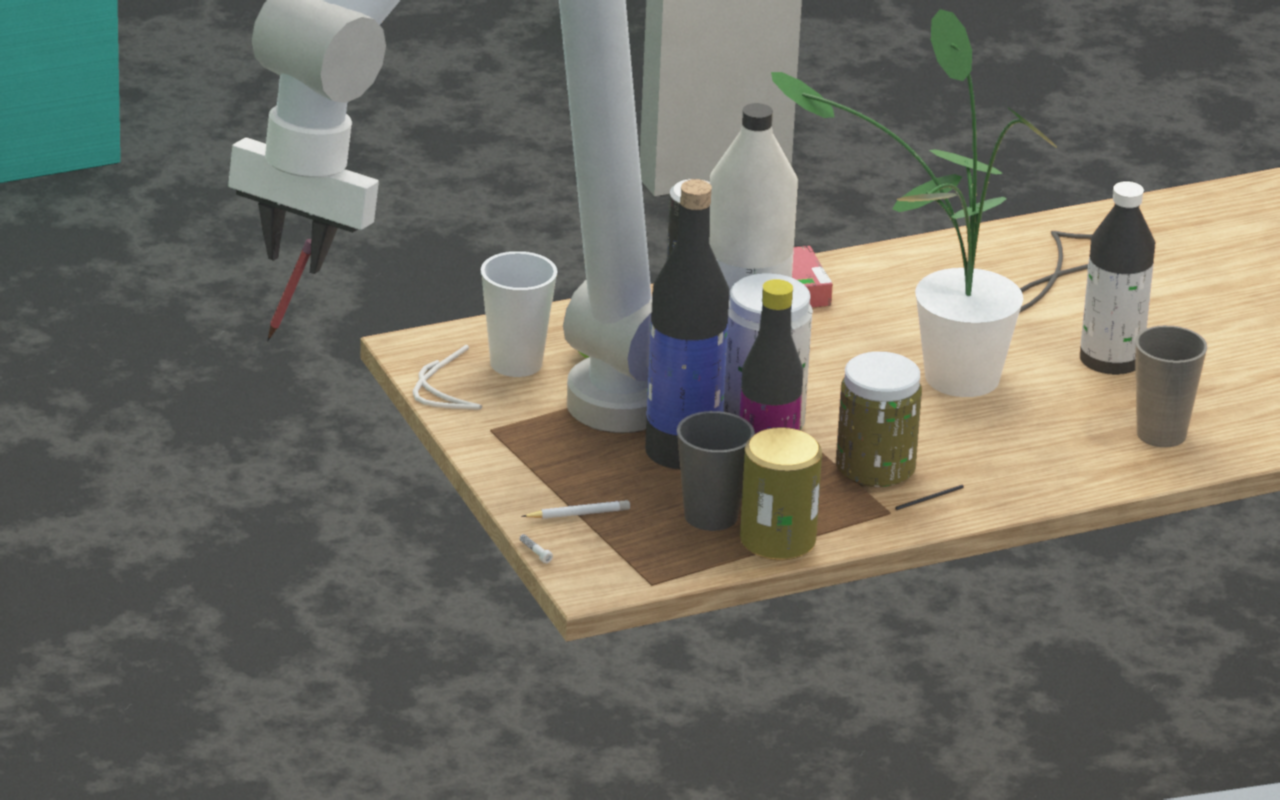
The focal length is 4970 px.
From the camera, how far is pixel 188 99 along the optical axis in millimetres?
7307

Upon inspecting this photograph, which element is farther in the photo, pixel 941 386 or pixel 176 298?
pixel 176 298

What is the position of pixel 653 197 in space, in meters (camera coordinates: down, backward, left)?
(-0.290, -7.109, -0.019)

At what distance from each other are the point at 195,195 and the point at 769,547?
95.63 inches

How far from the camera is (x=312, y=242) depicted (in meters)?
4.527

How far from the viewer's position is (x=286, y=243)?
695.6cm

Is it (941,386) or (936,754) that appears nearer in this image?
(941,386)

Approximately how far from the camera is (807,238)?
7.024 metres

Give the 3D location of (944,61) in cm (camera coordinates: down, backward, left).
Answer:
(-33.6, -493.2, -30.2)

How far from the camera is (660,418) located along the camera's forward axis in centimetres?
492.0

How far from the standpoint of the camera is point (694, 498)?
483.0 centimetres

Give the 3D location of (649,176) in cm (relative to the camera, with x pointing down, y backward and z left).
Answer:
(-32.0, -710.8, -1.4)

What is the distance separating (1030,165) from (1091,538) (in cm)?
99.3

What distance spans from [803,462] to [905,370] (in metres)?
0.198

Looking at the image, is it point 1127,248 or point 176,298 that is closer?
point 1127,248

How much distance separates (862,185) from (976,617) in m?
1.111

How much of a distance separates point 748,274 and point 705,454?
0.265 meters

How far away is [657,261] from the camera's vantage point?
6952mm

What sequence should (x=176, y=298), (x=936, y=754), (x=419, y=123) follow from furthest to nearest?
(x=419, y=123) > (x=176, y=298) > (x=936, y=754)

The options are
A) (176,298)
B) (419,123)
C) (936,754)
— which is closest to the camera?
(936,754)

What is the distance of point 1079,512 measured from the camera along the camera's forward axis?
16.104 ft

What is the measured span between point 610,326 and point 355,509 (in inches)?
58.53

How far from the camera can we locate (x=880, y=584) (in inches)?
247.12
